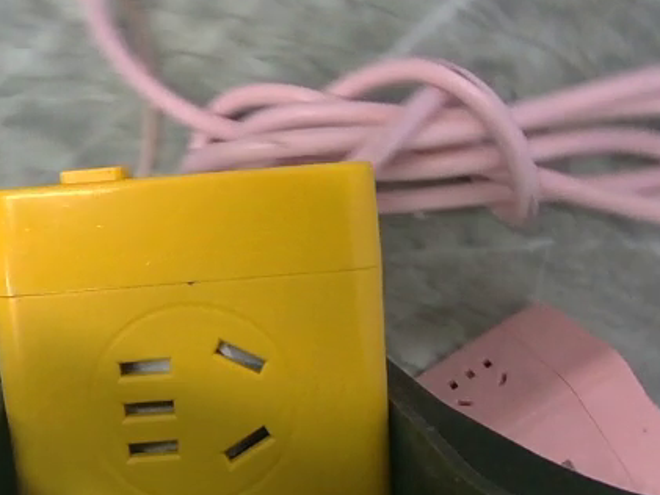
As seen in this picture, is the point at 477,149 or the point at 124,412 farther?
the point at 477,149

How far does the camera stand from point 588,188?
0.21 meters

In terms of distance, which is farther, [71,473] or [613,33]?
[613,33]

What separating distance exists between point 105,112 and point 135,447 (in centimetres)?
15.1

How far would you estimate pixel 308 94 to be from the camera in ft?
0.65

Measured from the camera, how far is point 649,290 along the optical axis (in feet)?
0.82

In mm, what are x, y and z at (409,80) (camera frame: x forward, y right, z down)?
(194, 21, -46)

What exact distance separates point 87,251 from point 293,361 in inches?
1.34

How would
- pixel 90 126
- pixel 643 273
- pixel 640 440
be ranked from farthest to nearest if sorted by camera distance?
1. pixel 643 273
2. pixel 90 126
3. pixel 640 440

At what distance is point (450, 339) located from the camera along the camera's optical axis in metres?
0.25

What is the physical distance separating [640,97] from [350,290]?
13.6 centimetres

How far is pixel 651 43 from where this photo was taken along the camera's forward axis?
0.772ft

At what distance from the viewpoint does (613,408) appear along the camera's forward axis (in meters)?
0.19

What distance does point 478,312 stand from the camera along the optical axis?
0.810 ft

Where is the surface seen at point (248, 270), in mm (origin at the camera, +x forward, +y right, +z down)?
(97, -12, 3)

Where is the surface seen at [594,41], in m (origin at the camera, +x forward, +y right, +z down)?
(0.234, 0.084, -0.066)

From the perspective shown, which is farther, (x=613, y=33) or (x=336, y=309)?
(x=613, y=33)

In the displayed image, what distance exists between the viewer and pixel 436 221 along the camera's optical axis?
23.9 cm

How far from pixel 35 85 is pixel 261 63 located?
76 mm

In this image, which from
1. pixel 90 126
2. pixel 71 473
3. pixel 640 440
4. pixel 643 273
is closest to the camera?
pixel 71 473

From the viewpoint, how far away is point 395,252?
24.0 centimetres

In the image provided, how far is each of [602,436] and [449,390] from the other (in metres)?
0.05
